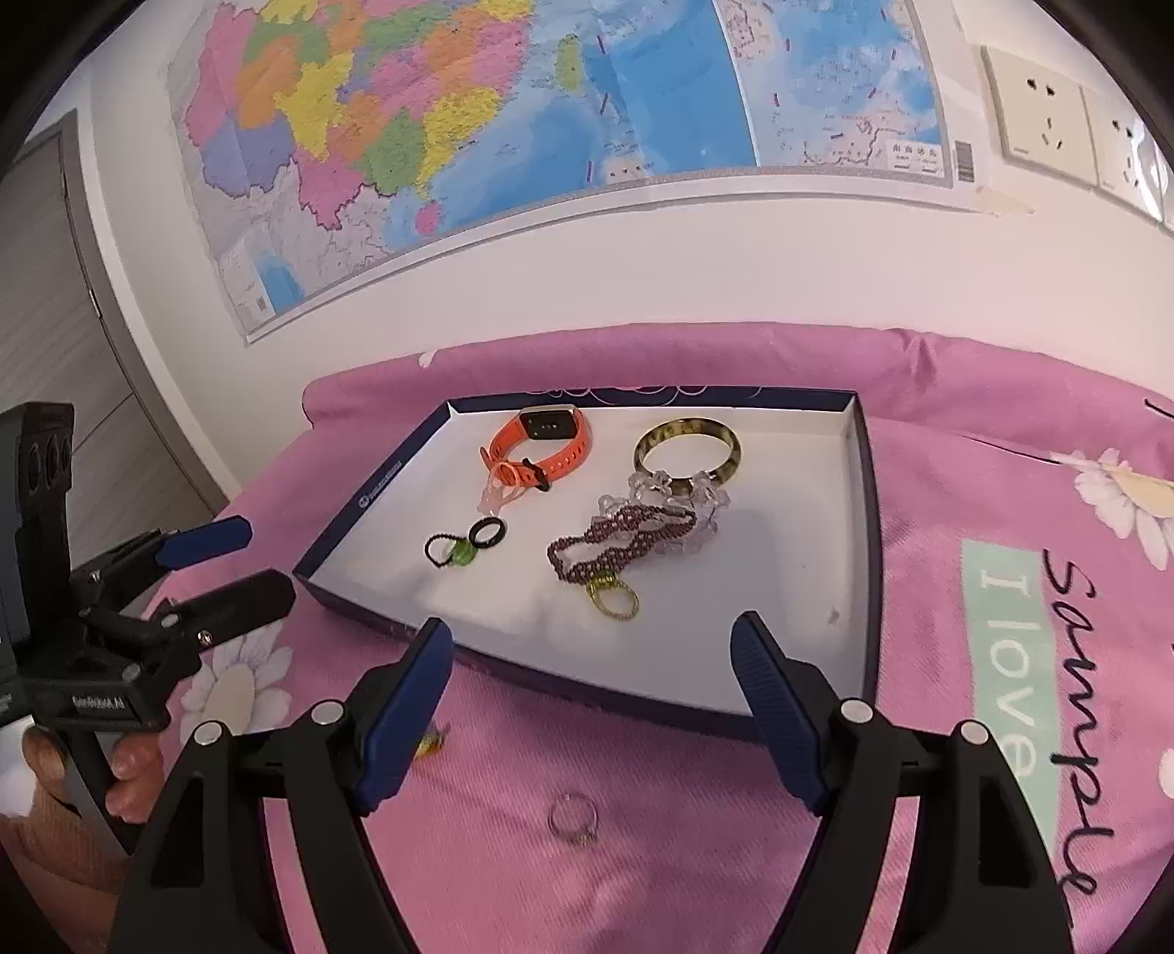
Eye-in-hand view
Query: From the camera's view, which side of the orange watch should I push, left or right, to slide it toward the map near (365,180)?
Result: right
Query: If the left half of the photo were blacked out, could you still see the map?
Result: no
